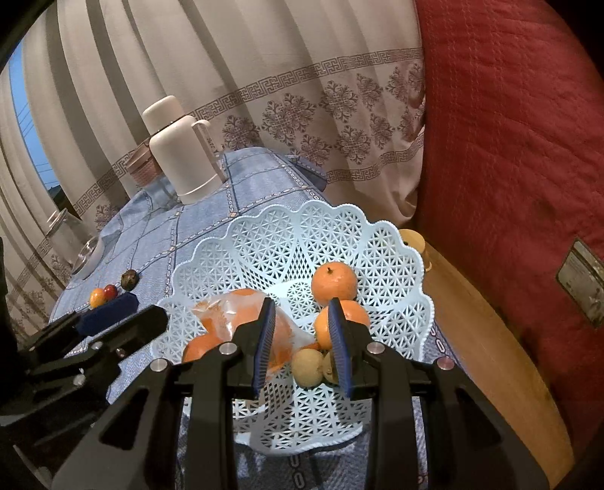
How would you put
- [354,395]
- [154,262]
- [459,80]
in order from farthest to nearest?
[459,80] > [154,262] > [354,395]

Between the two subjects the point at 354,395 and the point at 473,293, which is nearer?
the point at 354,395

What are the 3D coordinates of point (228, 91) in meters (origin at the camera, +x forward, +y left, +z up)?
(0.561, 0.212, 0.470)

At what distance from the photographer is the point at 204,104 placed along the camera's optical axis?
1.823ft

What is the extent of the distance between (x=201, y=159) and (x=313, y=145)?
437 mm

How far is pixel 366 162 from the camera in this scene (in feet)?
2.513

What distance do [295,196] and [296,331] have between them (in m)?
0.234

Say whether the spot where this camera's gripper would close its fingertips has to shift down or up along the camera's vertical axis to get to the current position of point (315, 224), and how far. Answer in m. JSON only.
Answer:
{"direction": "up", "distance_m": 0.059}

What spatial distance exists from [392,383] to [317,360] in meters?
0.097

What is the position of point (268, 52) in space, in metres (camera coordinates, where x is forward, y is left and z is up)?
(0.499, 0.091, 0.571)

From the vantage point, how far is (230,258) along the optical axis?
0.234 meters

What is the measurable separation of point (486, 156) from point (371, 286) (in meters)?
0.762

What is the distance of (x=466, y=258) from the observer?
2.655 ft

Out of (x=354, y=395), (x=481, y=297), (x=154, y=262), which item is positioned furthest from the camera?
(x=481, y=297)

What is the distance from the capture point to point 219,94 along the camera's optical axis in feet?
1.833

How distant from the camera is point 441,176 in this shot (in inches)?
31.65

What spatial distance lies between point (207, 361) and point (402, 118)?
0.940 metres

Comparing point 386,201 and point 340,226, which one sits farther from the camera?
point 386,201

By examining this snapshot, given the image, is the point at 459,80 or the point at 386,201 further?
the point at 386,201

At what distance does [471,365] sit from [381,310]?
2.692 ft

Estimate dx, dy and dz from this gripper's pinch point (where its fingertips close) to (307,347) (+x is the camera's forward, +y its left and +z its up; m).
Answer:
(0.032, -0.005, -0.038)

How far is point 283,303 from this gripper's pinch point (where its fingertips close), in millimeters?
87

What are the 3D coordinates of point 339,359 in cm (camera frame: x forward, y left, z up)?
(8.3, -1.6, -4.4)

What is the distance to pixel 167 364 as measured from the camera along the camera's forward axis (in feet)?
0.210

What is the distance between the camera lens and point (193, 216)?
409 millimetres

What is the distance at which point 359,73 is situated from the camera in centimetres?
58.7

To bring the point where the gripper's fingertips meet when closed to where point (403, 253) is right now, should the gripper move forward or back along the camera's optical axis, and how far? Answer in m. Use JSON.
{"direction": "forward", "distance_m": 0.033}
